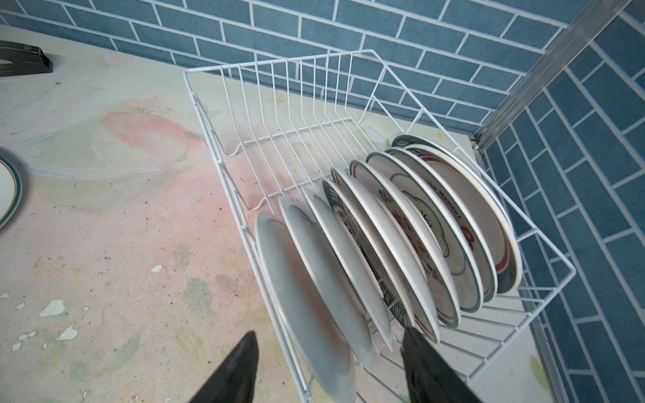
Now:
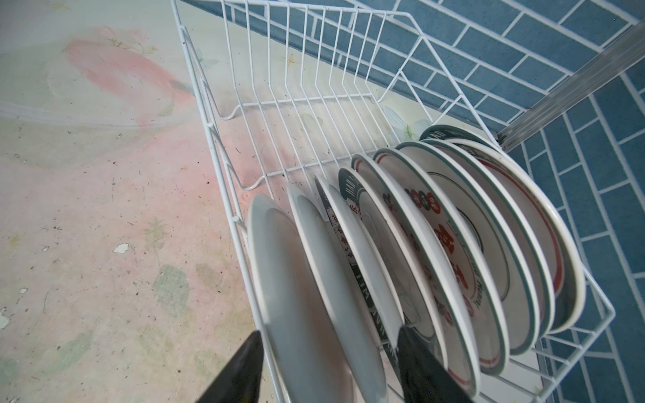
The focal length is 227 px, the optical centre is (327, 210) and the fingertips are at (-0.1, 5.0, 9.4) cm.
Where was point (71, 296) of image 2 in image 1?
[122, 309]
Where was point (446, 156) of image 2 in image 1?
[396, 159]
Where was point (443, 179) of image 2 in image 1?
[405, 177]
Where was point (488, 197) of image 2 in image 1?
[429, 183]
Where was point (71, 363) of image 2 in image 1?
[125, 361]
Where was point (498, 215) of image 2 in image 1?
[438, 202]
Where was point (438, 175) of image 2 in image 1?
[401, 175]
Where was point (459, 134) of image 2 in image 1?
[416, 140]
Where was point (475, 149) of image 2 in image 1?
[426, 151]
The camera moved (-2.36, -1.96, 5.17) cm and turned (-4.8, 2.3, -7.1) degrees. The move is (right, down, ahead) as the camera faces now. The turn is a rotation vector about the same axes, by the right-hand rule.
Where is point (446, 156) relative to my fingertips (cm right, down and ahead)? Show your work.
Same point in image 1: (396, 159)
Lens distortion: small
Corrected for the turn = (396, 159) rotated by (4.8, -2.3, 7.1) degrees = (394, 148)
Parallax in x = 394 - 446 = -52 px
Pixels from centre = 394 - 327 = 67 px
Depth = (focal length * move right - pixels from centre * move ahead) / parallax = (227 * (-2.36) - 67 * 5.17) / (-52) = (-535.72 - 346.39) / (-52) = -882.11 / (-52) = 17.0 cm
Right of the camera = (x - centre x) * depth / focal length = (446 - 327) * 17.0 / 227 = 8.9 cm
Down from the camera = (y - centre y) * depth / focal length = (156 - 210) * 17.0 / 227 = -4.0 cm
Offset = (right, down, depth) - fingertips = (8.9, -4.0, 17.0) - (-0.1, 5.0, 9.4) = (9.0, -9.0, 7.6) cm
Between the fingers? no
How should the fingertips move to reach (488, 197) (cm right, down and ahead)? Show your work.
Same point in image 1: (429, 183)
Lens distortion: small
Corrected for the turn = (429, 183) rotated by (4.8, -2.3, 7.1) degrees = (423, 176)
Parallax in x = 423 - 488 = -65 px
Pixels from centre = 423 - 327 = 96 px
Depth = (focal length * move right - pixels from centre * move ahead) / parallax = (227 * (-2.36) - 96 * 5.17) / (-65) = (-535.72 - 496.32) / (-65) = -1032.04 / (-65) = 15.9 cm
Right of the camera = (x - centre x) * depth / focal length = (488 - 327) * 15.9 / 227 = 11.3 cm
Down from the camera = (y - centre y) * depth / focal length = (197 - 210) * 15.9 / 227 = -0.9 cm
Offset = (right, down, depth) - fingertips = (11.3, -0.9, 15.9) - (-0.1, 5.0, 9.4) = (11.4, -5.9, 6.5) cm
Between the fingers? no
